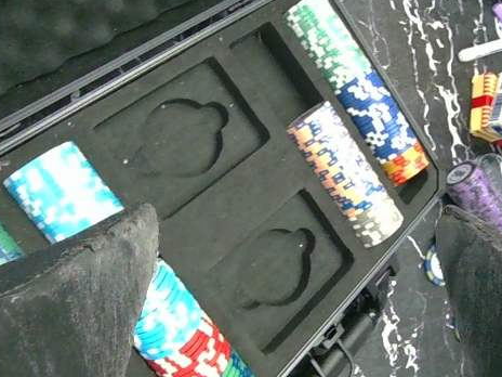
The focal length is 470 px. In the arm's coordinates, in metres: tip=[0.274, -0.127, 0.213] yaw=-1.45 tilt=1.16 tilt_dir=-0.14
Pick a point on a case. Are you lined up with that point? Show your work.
Case: at (74, 11)
Where the gripper would land, going straight down: (167, 231)
Offset right in the image ≈ -0.061 m
Offset up in the image ≈ 0.118 m
Image right, in the arm's axes = (cos(yaw), sin(yaw)) = (cos(-1.45), sin(-1.45)) = (0.121, -0.993)
Image up, in the arm's axes = (-sin(yaw), cos(yaw)) = (0.993, 0.121)
Move = offset right * image right + offset up * image up = -0.061 * (0.121, -0.993) + 0.118 * (0.993, 0.121) = (0.110, 0.075) m
Target = tip + move = (0.274, -0.127) + (0.110, 0.075) = (0.384, -0.052) m
Distance to move = sqrt(0.110^2 + 0.075^2) = 0.133 m
Lined up (within 0.02 m)? 0.133 >= 0.02, so no
